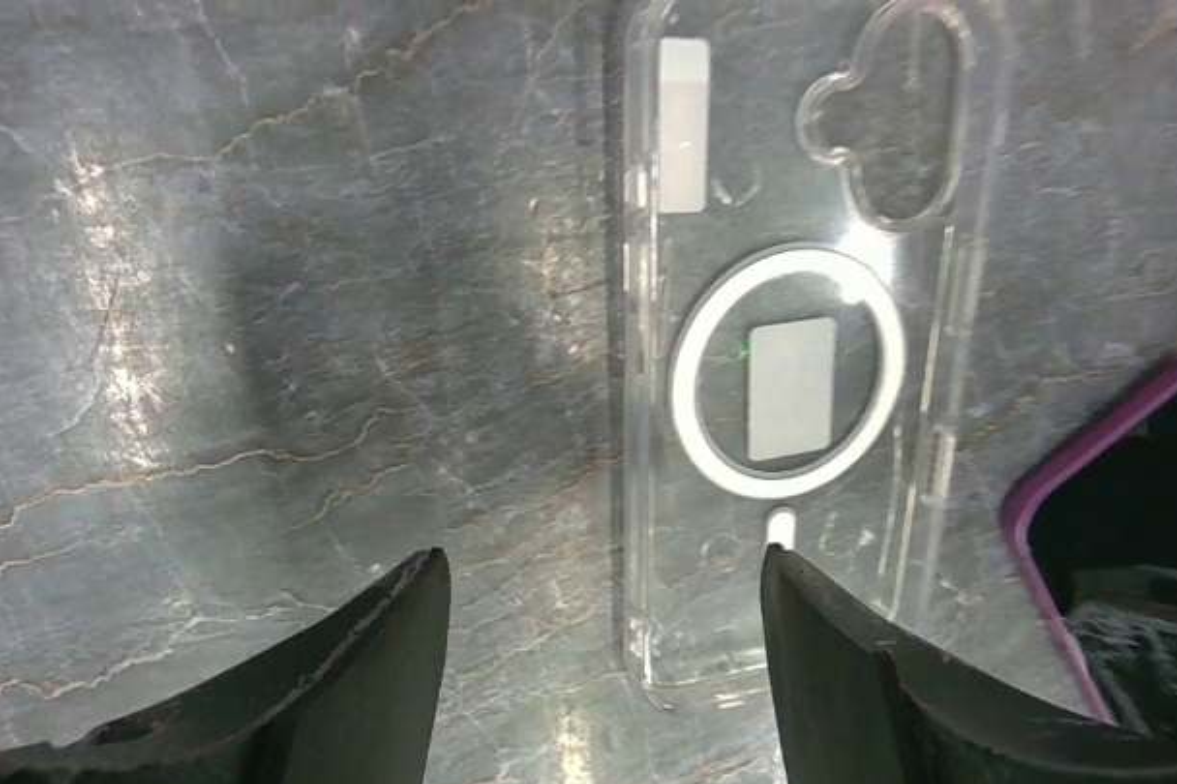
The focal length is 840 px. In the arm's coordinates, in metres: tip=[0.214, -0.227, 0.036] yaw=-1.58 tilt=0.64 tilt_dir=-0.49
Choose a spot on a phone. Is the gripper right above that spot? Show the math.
Phone: at (1141, 504)
Spot straight below the gripper: (561, 515)
Offset right in the image ≈ 0.156 m
Offset up in the image ≈ -0.015 m
Image right, in the arm's axes = (cos(yaw), sin(yaw)) = (cos(-1.58), sin(-1.58)) = (-0.009, -1.000)
Image up, in the arm's axes = (-sin(yaw), cos(yaw)) = (1.000, -0.009)
Move = offset right * image right + offset up * image up = 0.156 * (-0.009, -1.000) + (-0.015) * (1.000, -0.009) = (-0.016, -0.156) m
New position = tip + move = (0.214, -0.227) + (-0.016, -0.156) = (0.198, -0.383) m
Distance to move = sqrt((-0.016)^2 + (-0.156)^2) = 0.157 m
Lined up (within 0.02 m)? 0.157 >= 0.02, so no
